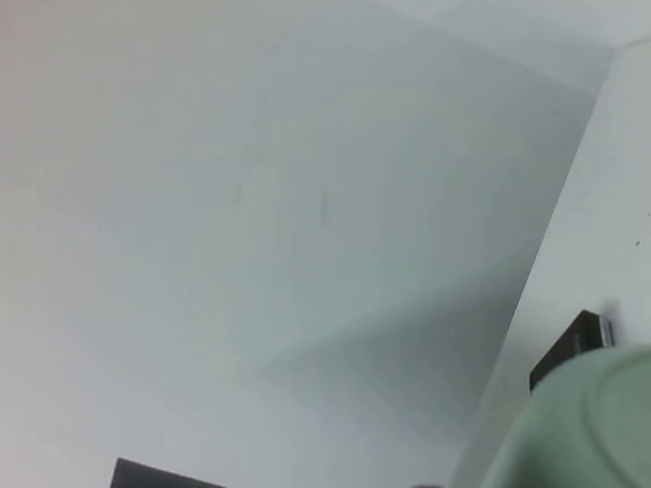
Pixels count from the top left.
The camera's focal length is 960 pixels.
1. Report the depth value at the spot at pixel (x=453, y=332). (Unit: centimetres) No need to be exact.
112 centimetres
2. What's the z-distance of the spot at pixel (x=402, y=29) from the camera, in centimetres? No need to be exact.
106 centimetres
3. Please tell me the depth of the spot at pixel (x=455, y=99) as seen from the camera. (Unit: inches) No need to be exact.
43 inches
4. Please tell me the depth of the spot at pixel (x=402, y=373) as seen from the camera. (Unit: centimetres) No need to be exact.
111 centimetres
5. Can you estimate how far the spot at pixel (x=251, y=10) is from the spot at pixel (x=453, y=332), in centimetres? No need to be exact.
43 centimetres
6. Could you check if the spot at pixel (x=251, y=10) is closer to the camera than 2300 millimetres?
yep
